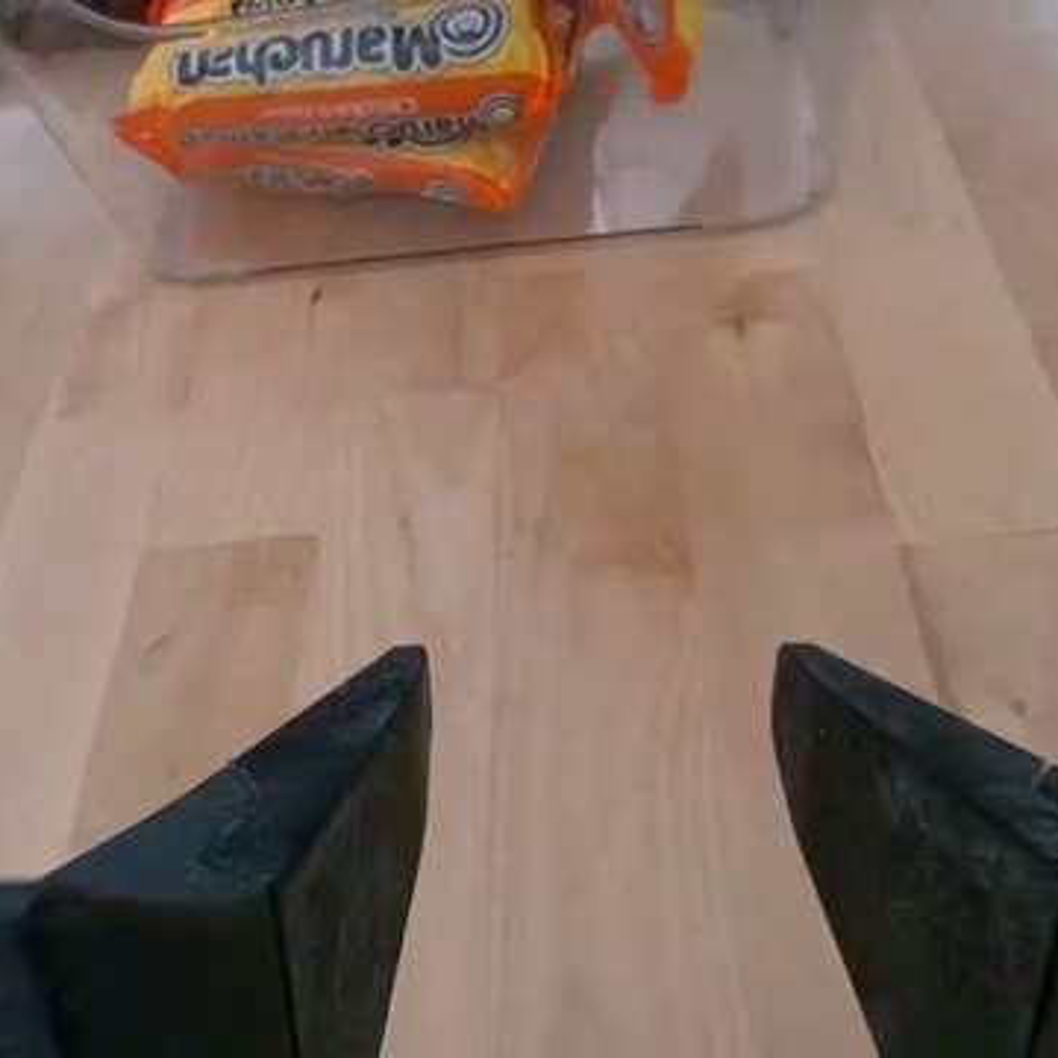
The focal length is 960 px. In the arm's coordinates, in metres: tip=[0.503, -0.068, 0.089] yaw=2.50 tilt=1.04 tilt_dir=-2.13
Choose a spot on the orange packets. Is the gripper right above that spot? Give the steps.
Orange packets: at (345, 101)
Where the gripper would land: (642, 932)
Offset right in the image ≈ -0.065 m
Offset up in the image ≈ 0.210 m
Image right, in the arm's axes = (cos(yaw), sin(yaw)) = (cos(2.50), sin(2.50)) = (-0.801, 0.598)
Image up, in the arm's axes = (-sin(yaw), cos(yaw)) = (-0.598, -0.801)
Move = offset right * image right + offset up * image up = -0.065 * (-0.801, 0.598) + 0.210 * (-0.598, -0.801) = (-0.074, -0.207) m
Goal = tip + move = (0.503, -0.068) + (-0.074, -0.207) = (0.429, -0.275) m
Length of the move = sqrt((-0.074)^2 + (-0.207)^2) = 0.220 m
Lined up (within 0.02 m)? 0.220 >= 0.02, so no
